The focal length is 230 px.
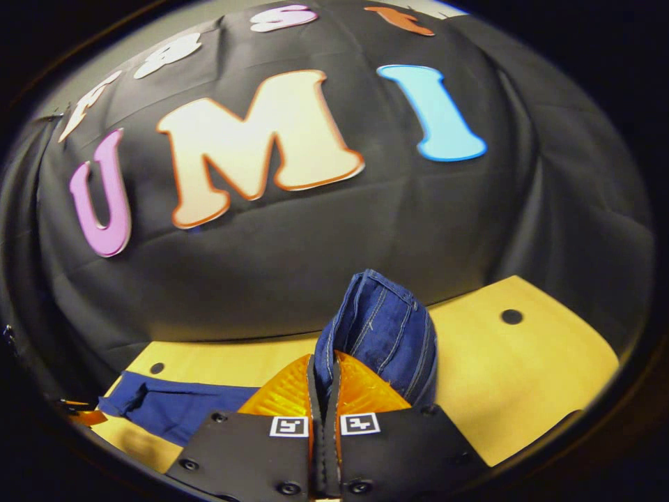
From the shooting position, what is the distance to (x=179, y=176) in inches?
11.53

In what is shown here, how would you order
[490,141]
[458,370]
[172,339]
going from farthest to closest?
[172,339]
[490,141]
[458,370]

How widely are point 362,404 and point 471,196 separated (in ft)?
1.393

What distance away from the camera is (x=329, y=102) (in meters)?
0.277

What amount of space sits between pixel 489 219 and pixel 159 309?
776mm

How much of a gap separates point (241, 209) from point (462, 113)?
18.17 inches

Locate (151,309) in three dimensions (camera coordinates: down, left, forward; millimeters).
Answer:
(158, 442, 387)

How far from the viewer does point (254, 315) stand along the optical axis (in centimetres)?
40.6

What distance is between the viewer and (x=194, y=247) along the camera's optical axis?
1.125ft

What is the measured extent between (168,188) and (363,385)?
420 mm

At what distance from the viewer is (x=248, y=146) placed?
0.290m

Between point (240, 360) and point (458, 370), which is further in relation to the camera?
point (240, 360)

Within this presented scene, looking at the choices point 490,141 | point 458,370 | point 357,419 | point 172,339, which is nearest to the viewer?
point 357,419

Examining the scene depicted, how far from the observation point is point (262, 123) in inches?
10.99

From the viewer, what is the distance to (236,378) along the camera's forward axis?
315 mm

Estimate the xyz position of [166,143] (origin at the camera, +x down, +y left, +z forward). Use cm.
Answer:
(-22.0, 29.2, 26.6)

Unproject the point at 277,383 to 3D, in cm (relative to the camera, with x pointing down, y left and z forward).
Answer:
(7.5, 2.8, 9.0)

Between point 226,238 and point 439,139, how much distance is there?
0.418 m

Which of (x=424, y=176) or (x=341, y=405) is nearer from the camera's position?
(x=341, y=405)

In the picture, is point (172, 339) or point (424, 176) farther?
point (172, 339)

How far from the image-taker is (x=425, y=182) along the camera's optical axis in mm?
339

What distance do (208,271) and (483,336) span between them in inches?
20.80

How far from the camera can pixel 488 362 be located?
0.254m
